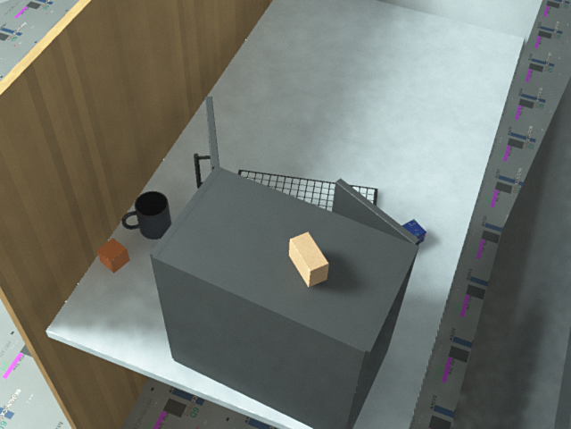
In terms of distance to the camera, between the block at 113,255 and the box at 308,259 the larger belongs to the block.
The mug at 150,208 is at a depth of 1.71 m.
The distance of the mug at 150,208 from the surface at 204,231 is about 0.52 m.
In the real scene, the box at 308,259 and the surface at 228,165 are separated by 0.75 m, point to point.
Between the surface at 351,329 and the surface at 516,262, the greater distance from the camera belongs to the surface at 516,262.
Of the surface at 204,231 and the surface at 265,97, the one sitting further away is the surface at 265,97.
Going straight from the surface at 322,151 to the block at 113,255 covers 0.62 m.
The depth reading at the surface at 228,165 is 1.84 m.
